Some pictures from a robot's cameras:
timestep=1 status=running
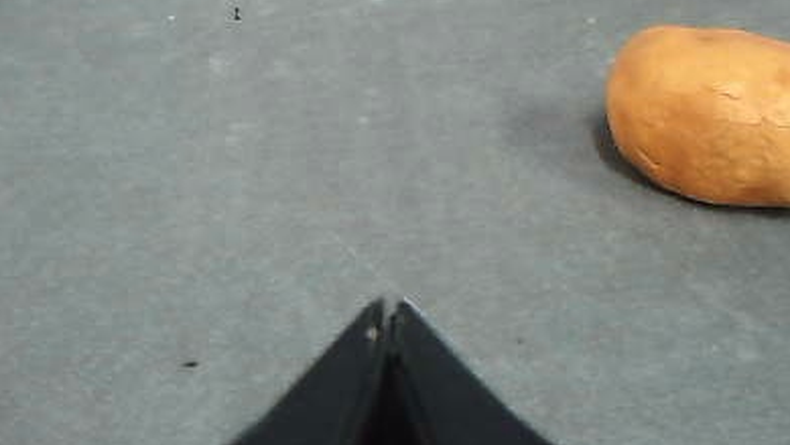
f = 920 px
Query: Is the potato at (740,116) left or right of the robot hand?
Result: right
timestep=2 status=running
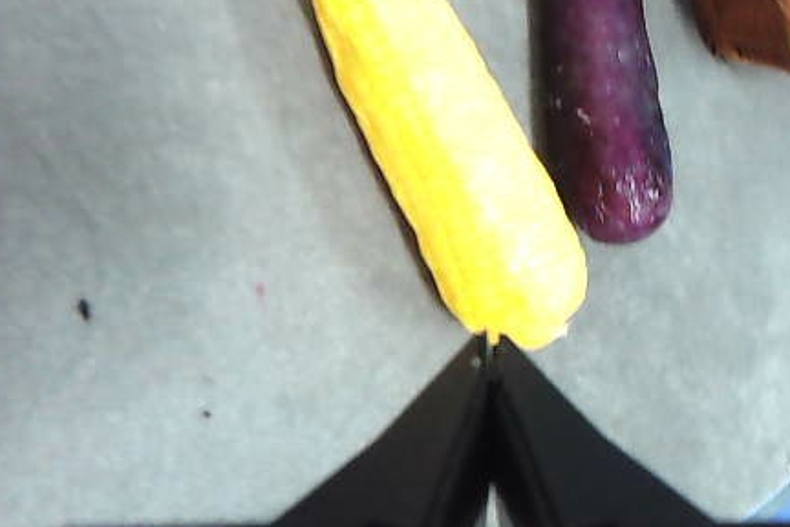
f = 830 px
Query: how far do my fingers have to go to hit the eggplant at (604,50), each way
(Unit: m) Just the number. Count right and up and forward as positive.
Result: 0.040, 0.018, 0.170
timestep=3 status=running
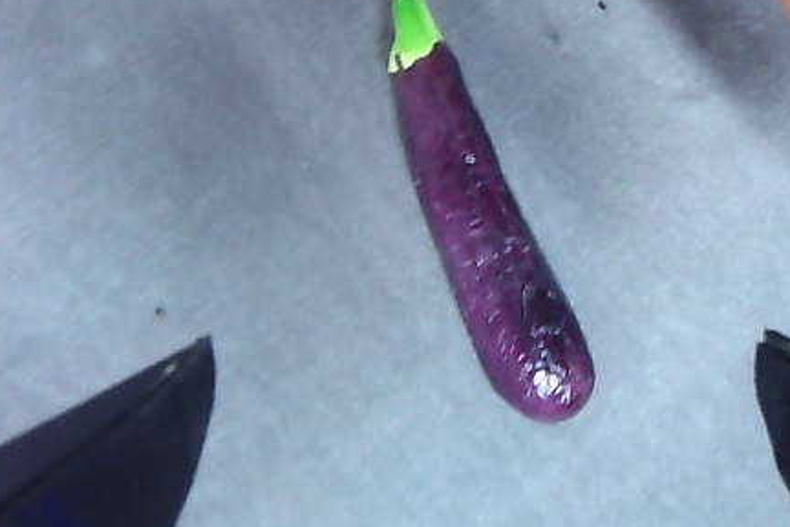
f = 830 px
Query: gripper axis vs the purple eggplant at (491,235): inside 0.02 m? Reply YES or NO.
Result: NO
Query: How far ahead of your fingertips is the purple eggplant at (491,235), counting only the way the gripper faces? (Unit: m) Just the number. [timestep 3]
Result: 0.168
